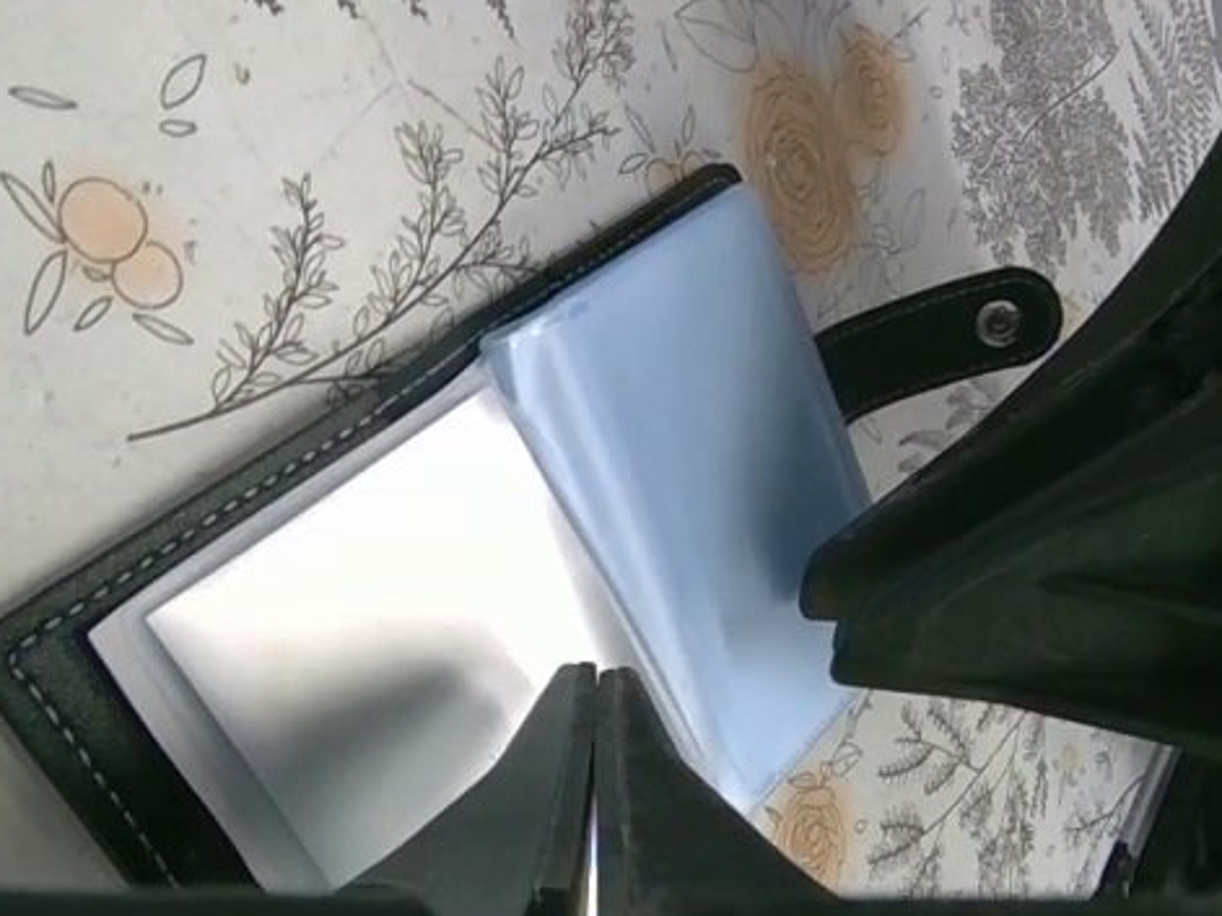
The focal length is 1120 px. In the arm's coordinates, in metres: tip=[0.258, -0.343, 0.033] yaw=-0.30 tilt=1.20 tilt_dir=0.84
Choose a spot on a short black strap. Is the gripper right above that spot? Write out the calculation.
Short black strap: at (971, 325)
Where the gripper would land: (478, 687)
Gap right in the picture ≈ 0.103 m
Gap up in the picture ≈ 0.075 m
Picture right, in the arm's axes = (cos(yaw), sin(yaw)) = (cos(-0.30), sin(-0.30)) = (0.955, -0.296)
Picture up, in the arm's axes = (-sin(yaw), cos(yaw)) = (0.296, 0.955)
Move = gap right · picture right + gap up · picture up = 0.103 · (0.955, -0.296) + 0.075 · (0.296, 0.955) = (0.121, 0.041) m
New position = tip + move = (0.258, -0.343) + (0.121, 0.041) = (0.379, -0.302) m
Length of the move = √(0.121² + 0.041²) = 0.128 m
Lined up (within 0.02 m)? 0.128 ≥ 0.02, so no
